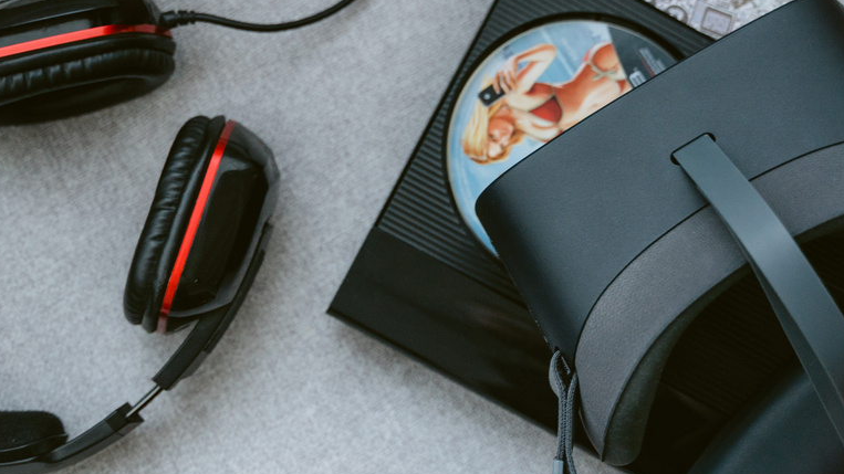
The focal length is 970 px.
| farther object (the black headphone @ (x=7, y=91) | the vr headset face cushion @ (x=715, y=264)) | black headphone |
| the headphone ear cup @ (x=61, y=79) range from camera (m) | 0.443 |
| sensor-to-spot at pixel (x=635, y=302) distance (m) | 0.368 |
